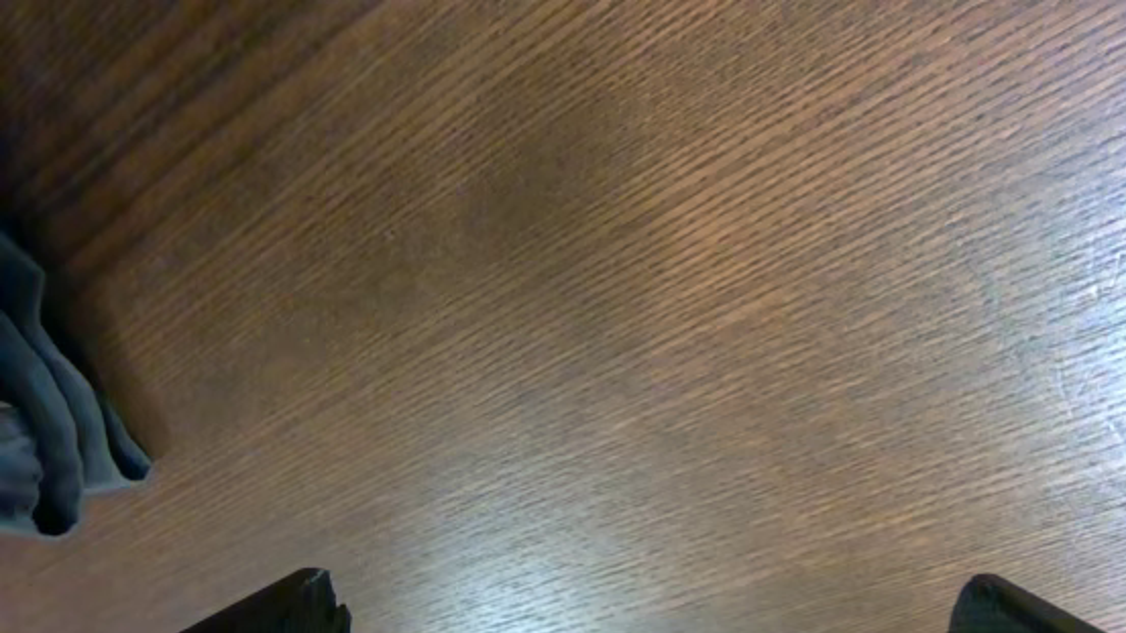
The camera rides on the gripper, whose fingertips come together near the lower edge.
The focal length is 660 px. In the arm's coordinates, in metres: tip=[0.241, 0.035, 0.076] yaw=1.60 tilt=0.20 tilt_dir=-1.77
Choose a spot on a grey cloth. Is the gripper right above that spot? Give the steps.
Grey cloth: at (62, 426)
Spot straight below the gripper: (713, 370)
Gap right in the image ~ -0.216 m
Gap up in the image ~ -0.034 m
Image right, in the arm's axes = (cos(yaw), sin(yaw)) = (cos(1.60), sin(1.60)) = (-0.029, 1.000)
Image up, in the arm's axes = (-sin(yaw), cos(yaw)) = (-1.000, -0.029)
Move = gap right * image right + gap up * image up = -0.216 * (-0.029, 1.000) + (-0.034) * (-1.000, -0.029) = (0.040, -0.215) m
Goal = tip + move = (0.241, 0.035) + (0.040, -0.215) = (0.281, -0.180) m
Length of the move = sqrt(0.040**2 + (-0.215)**2) = 0.219 m
Lined up (within 0.02 m)? 0.219 >= 0.02, so no
